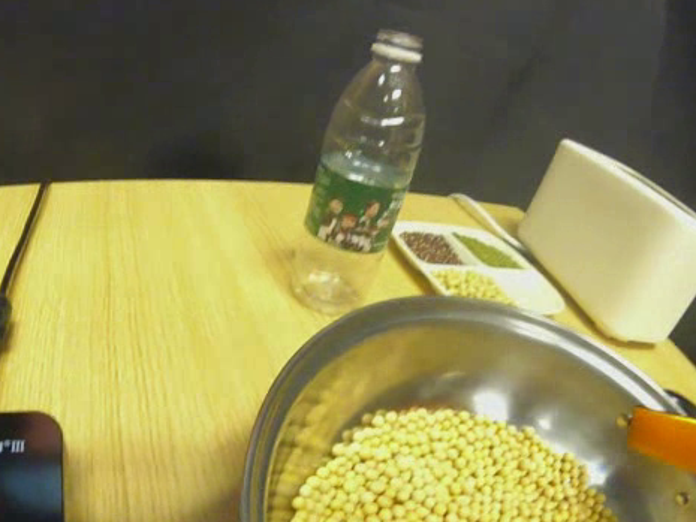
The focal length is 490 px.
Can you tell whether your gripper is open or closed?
No, not enough of my gripper can be clearly seen in this view to say whether it is open or closed.

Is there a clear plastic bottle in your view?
Yes, a clear plastic bottle is in view.

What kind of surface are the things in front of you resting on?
They are on a light-coloured wooden table.

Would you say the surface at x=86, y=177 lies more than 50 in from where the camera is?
no

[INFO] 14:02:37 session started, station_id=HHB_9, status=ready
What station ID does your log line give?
HHB_9

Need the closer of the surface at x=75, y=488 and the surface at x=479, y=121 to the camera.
That would be the surface at x=75, y=488.

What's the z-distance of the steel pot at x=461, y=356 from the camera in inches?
9.6 in.

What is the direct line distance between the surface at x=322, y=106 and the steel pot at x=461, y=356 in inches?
Just about 16.8 in.

